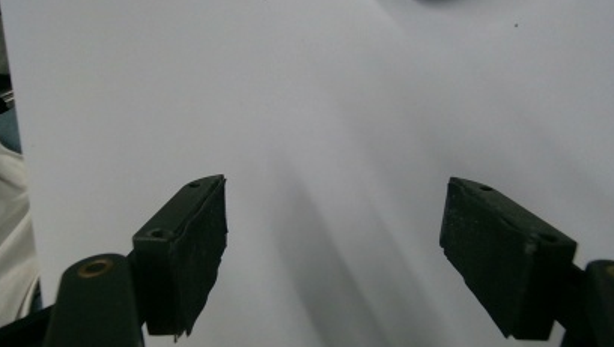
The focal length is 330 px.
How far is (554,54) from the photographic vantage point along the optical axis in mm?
153

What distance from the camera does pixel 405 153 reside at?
5.77 inches

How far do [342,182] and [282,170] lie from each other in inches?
1.12

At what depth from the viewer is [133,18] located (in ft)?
0.667

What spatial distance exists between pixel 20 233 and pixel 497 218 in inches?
11.64

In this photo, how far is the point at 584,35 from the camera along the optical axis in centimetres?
15.5

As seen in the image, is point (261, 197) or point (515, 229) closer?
point (515, 229)

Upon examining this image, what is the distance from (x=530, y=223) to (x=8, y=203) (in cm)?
33.6

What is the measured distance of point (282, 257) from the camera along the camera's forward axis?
0.138 metres

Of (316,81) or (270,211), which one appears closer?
(270,211)

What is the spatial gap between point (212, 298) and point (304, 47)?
0.132 meters

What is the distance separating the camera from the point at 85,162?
0.557ft

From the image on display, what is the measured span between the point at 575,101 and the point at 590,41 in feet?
0.114

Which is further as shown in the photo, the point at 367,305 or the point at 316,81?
the point at 316,81

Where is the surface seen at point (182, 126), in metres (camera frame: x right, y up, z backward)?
(-0.065, 0.024, -0.169)

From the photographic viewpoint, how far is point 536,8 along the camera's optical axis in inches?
6.46

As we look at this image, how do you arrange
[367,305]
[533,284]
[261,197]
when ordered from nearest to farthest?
[533,284], [367,305], [261,197]

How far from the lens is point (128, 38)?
0.648ft

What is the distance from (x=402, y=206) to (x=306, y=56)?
9.3 centimetres

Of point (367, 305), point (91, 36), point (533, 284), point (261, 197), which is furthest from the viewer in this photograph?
point (91, 36)

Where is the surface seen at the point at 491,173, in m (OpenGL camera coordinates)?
(0.077, 0.000, -0.138)

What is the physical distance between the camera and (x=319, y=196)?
14.5cm

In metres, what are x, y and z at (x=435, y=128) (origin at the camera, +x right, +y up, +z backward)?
(0.058, 0.020, -0.149)
